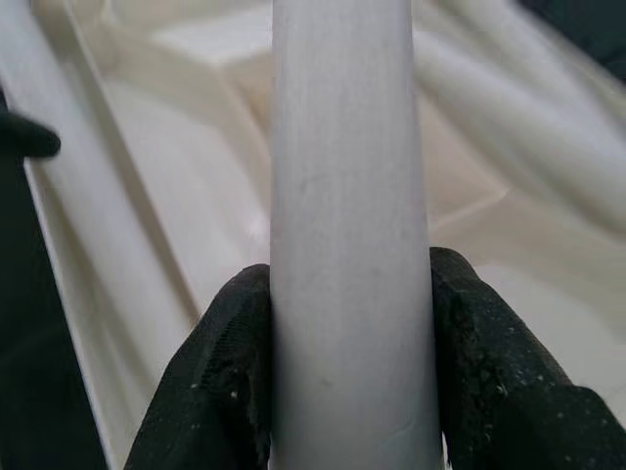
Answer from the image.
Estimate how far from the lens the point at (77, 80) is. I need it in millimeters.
237 millimeters
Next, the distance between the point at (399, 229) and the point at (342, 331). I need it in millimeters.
21 millimeters
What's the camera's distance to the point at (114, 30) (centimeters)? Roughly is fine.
25 centimeters
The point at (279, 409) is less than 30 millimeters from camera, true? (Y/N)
N
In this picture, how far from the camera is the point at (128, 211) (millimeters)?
194 millimeters
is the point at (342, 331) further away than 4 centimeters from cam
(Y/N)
Y
